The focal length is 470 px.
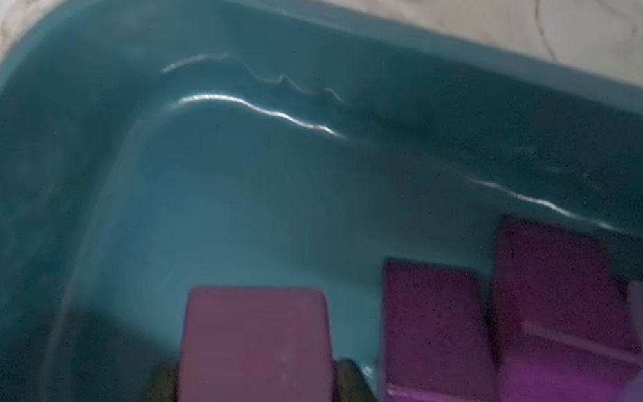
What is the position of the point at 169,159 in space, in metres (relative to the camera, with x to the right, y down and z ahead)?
(-0.058, -0.015, 0.170)

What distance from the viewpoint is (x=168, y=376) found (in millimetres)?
90

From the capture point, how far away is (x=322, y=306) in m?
0.10

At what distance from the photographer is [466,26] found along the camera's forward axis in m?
0.17

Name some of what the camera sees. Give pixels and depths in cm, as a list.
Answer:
- matte purple wooden bar (253,333): 9.6 cm

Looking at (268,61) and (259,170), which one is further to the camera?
(259,170)

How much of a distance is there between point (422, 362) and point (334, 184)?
0.06 m

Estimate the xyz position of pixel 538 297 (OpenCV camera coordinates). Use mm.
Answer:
(60, 24, 147)

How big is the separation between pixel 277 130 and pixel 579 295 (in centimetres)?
10.2

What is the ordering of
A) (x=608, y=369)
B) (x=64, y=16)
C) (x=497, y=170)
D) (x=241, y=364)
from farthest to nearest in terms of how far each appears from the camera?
1. (x=497, y=170)
2. (x=608, y=369)
3. (x=64, y=16)
4. (x=241, y=364)

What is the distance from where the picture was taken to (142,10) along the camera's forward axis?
12.2 cm

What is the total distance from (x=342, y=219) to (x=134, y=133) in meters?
0.08

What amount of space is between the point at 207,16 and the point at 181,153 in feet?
0.20

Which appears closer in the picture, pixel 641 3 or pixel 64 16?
pixel 64 16

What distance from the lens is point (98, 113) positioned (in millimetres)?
152

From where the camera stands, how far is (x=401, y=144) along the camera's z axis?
0.17 meters

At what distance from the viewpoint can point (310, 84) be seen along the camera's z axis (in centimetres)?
15.1

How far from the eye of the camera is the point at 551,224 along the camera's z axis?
16.5 centimetres
